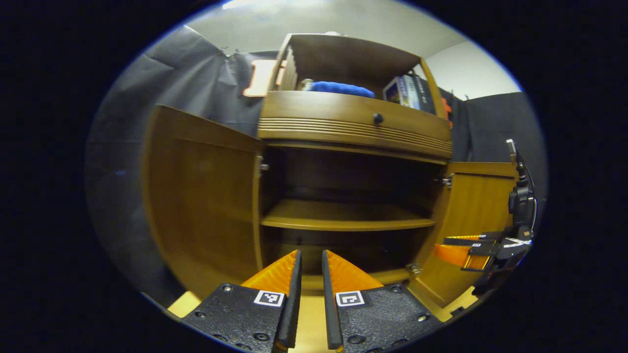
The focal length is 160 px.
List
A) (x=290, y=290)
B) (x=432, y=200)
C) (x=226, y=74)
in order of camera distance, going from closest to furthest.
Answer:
1. (x=290, y=290)
2. (x=432, y=200)
3. (x=226, y=74)

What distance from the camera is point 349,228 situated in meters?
0.366

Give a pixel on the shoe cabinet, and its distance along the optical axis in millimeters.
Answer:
(353, 122), 339 millimeters

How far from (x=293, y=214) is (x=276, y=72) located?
0.494 meters

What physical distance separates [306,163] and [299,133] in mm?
350

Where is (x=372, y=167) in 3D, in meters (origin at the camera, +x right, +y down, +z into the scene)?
(0.259, -0.055, 0.657)

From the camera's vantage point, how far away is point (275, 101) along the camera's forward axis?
33.4 centimetres

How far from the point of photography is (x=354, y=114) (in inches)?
13.34

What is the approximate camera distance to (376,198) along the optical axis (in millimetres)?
674

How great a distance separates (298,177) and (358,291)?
64.6 centimetres

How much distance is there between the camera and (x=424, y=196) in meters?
0.442

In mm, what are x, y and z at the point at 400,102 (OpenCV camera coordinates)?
(350, -352, 492)

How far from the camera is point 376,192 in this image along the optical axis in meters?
0.671

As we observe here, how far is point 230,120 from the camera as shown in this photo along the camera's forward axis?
2.193 ft

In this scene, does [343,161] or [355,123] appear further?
[343,161]

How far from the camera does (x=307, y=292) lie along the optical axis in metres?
0.444

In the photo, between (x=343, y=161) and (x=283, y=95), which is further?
(x=343, y=161)

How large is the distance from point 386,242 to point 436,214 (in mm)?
420
